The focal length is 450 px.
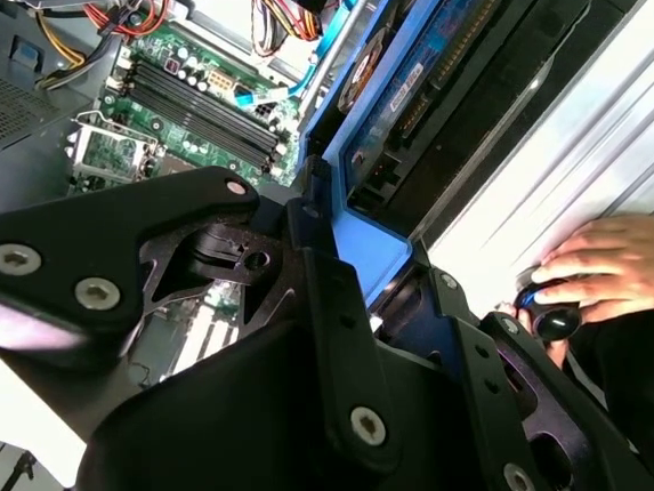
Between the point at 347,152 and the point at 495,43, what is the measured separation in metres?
0.060

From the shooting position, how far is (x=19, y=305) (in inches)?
2.36

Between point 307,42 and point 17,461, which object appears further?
point 17,461

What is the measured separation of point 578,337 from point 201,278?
34.36 inches

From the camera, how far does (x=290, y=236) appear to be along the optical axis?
106mm

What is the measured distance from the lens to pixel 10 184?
322 mm

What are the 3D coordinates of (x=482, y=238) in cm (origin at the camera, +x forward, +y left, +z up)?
(46.1, -15.8, 0.8)

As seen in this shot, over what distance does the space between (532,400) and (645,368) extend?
2.272 ft

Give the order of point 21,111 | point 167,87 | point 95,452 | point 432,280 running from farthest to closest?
point 167,87 > point 21,111 > point 432,280 > point 95,452

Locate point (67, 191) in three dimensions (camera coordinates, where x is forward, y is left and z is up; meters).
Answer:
(0.439, 0.256, 0.054)

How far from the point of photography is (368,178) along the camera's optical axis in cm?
13.9

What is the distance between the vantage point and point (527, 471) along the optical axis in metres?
0.073

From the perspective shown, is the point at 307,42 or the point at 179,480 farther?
the point at 307,42

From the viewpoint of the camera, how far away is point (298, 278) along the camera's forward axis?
9.4cm

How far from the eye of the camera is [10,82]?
35.2cm

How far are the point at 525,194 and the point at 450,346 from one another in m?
0.379

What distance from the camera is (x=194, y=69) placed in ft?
1.192

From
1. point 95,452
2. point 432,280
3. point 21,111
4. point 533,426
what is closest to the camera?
point 95,452

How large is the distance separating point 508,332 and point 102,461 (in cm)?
9.7

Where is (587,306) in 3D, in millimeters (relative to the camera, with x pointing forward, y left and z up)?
(448, -258, -61)

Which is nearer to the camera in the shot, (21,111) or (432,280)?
(432,280)

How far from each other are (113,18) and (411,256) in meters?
0.299

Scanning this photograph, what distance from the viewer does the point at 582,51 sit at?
204mm
